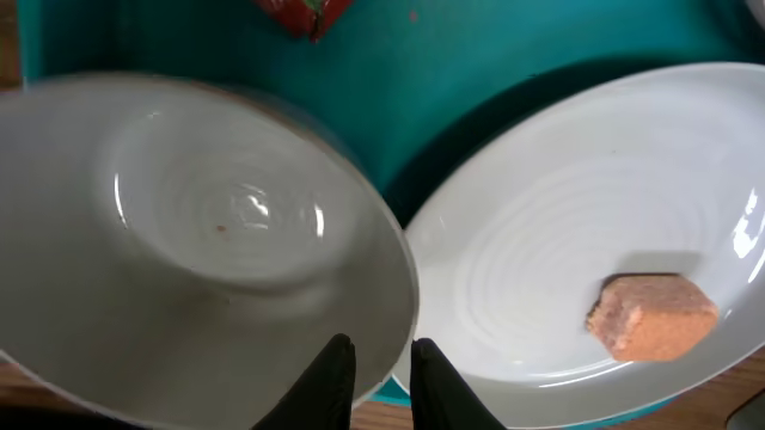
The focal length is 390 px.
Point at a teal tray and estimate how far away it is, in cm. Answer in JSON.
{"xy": [215, 43], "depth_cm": 10.9}
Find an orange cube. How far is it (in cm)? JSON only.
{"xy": [652, 317], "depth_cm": 15.6}
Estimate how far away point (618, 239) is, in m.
0.161
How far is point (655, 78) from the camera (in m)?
0.110
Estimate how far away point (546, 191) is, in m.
0.145
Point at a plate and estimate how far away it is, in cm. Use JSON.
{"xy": [539, 239], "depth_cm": 15.8}
